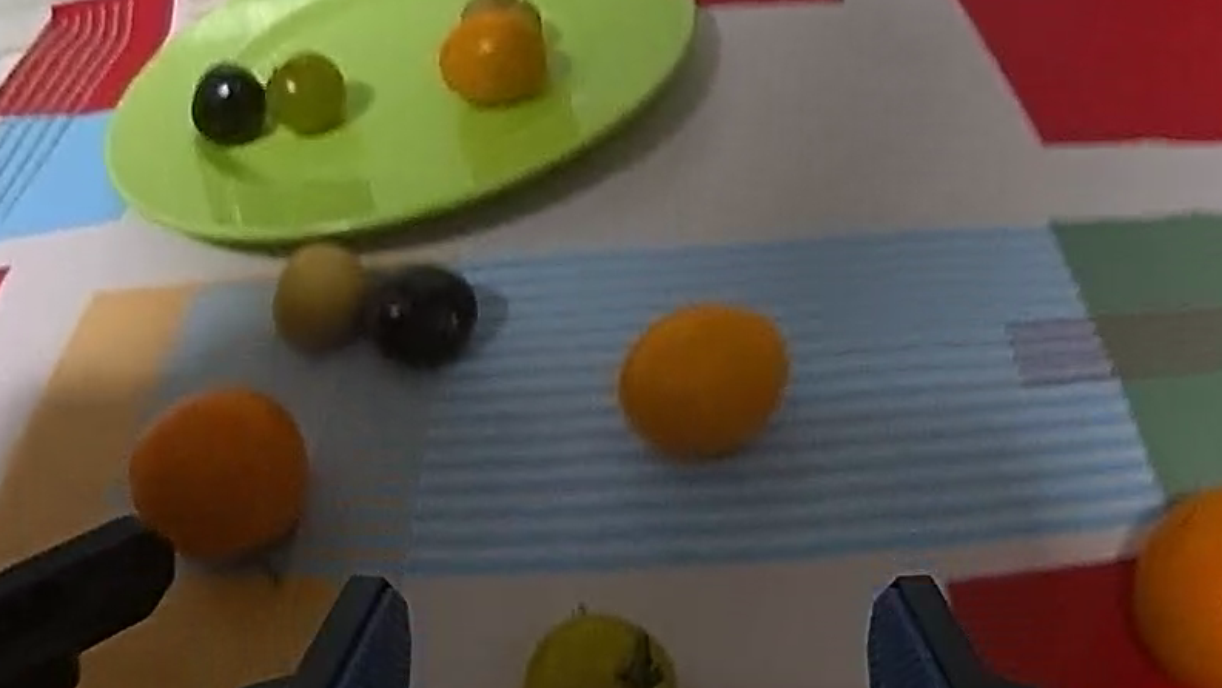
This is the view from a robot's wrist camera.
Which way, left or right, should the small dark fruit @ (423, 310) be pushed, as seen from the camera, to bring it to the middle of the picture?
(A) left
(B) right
B
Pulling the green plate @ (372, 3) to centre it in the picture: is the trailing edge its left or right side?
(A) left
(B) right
A
